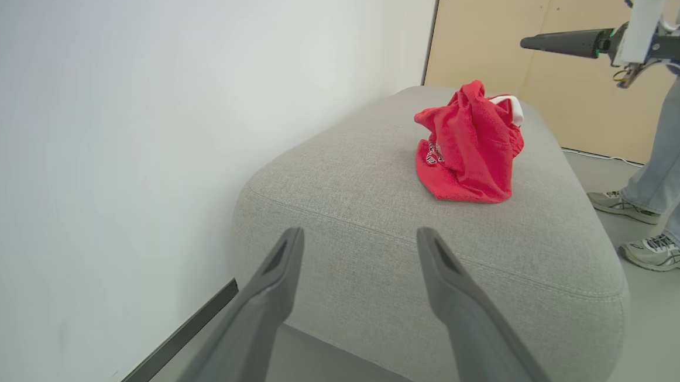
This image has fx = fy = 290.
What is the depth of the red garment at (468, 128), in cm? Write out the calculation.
Physical size ~ 13.9 cm
Edge pixels: (467, 84), (471, 201)
Apparent size = sqrt((471 - 467)**2 + (201 - 84)**2) = 117 px
Depth = focal length * physical size / apparent size = 290 * 13.9 / 117 = 34.5 cm
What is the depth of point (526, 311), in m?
0.295
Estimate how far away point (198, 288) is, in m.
0.524
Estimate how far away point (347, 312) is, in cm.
37.5
